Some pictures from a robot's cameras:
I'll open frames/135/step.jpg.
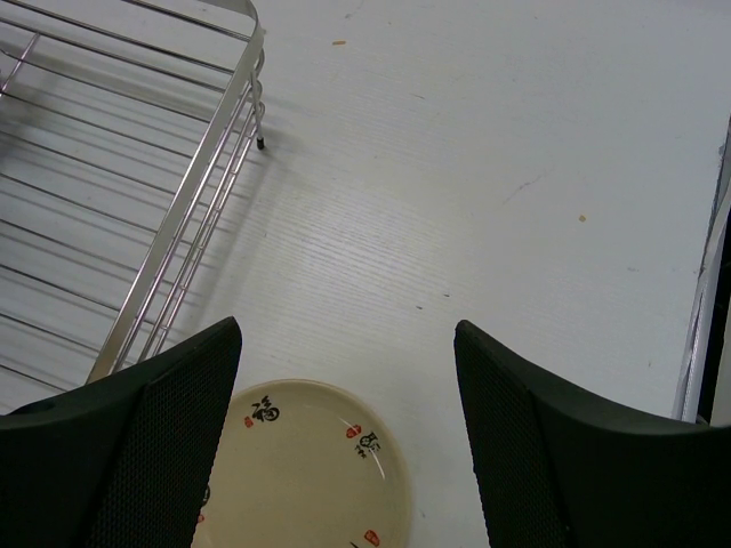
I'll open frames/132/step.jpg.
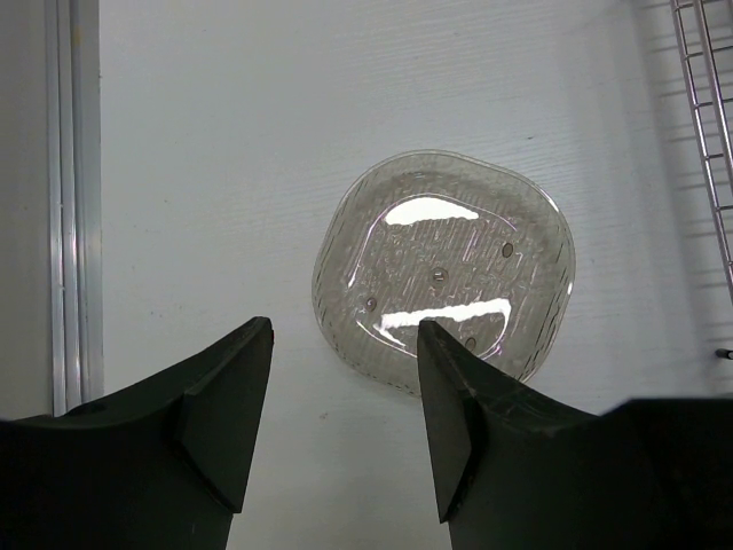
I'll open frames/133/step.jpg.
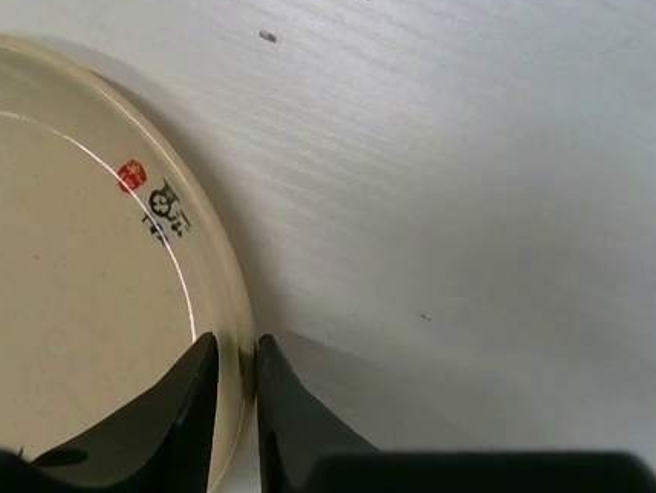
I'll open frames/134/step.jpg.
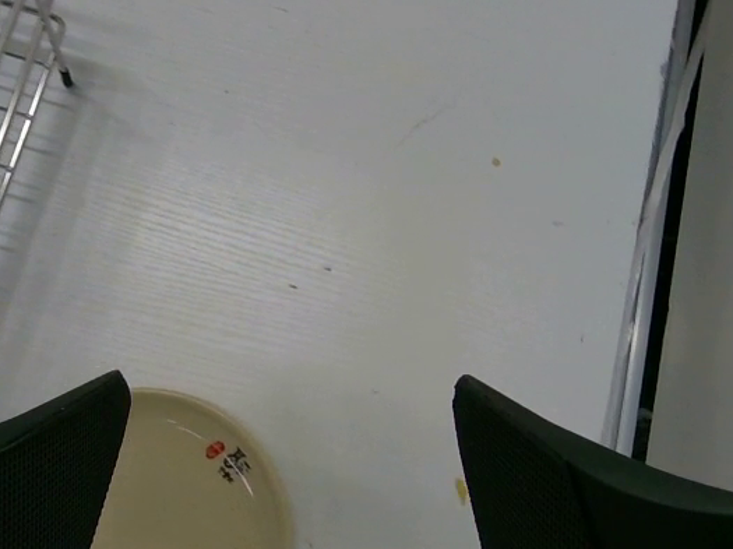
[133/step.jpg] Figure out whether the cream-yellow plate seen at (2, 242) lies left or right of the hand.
left
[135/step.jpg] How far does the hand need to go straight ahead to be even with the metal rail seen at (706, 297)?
about 120 mm
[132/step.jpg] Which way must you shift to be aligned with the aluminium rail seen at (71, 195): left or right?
left
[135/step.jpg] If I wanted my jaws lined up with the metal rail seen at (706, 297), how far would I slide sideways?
261 mm right
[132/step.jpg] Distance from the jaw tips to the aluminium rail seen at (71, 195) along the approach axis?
about 193 mm
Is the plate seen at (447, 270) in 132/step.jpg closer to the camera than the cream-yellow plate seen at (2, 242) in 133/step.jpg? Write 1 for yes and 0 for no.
0
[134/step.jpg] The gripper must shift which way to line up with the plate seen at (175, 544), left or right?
left
